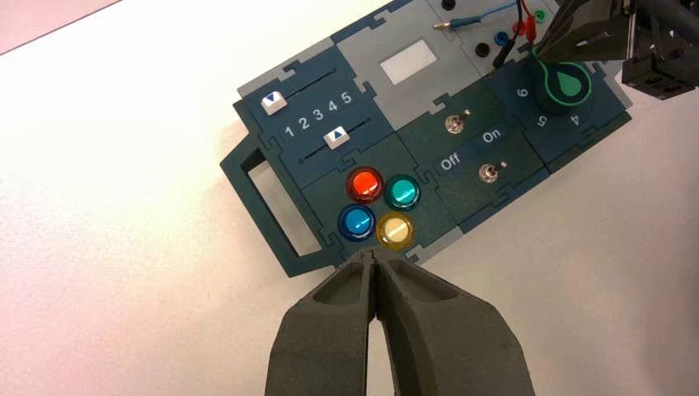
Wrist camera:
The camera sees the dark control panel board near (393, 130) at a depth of 0.320 m.
